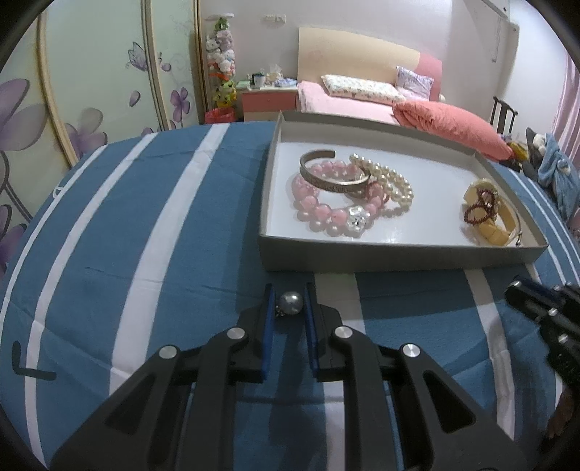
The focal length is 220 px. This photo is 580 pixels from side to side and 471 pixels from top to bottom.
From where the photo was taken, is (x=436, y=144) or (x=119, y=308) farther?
(x=436, y=144)

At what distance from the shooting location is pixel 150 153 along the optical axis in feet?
0.834

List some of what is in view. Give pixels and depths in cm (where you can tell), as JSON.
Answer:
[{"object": "yellow bangle", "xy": [493, 232]}, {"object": "coral pillow", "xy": [446, 127], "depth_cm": 82.1}, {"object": "grey tray", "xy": [363, 259], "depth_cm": 12.8}, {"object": "metal cuff", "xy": [326, 181], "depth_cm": 17.7}, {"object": "pearl earring", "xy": [292, 303], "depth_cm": 11.8}, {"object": "nightstand", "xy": [268, 103], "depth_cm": 155.8}]

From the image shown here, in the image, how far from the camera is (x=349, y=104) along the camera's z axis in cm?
129.3

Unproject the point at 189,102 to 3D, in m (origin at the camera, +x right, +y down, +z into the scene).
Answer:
(-0.807, -1.081, 1.426)

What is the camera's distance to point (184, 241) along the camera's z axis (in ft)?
0.515

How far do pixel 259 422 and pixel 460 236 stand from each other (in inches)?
8.68

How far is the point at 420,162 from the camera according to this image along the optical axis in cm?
24.9

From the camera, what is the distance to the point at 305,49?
1.401 metres

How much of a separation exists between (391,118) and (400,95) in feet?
1.510

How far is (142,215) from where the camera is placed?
0.573 ft

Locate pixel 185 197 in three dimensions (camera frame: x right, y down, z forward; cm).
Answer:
(-9.7, -3.6, 19.0)

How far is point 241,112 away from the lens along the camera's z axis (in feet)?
5.575

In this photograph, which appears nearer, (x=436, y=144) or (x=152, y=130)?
(x=436, y=144)

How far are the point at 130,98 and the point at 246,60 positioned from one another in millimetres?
1217

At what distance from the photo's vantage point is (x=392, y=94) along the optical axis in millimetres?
1357

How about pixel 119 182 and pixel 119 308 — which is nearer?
pixel 119 308

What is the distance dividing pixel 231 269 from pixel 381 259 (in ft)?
0.314
